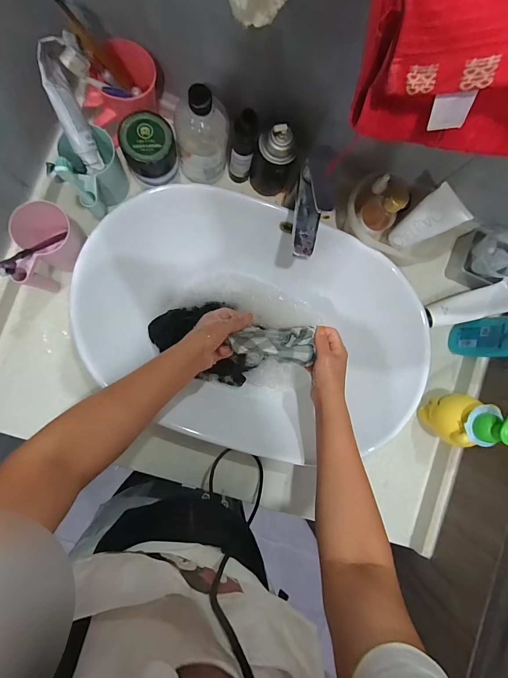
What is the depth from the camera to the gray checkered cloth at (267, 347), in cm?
50.5
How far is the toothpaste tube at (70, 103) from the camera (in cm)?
42.0
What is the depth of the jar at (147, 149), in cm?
47.8
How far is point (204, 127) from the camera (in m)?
0.447
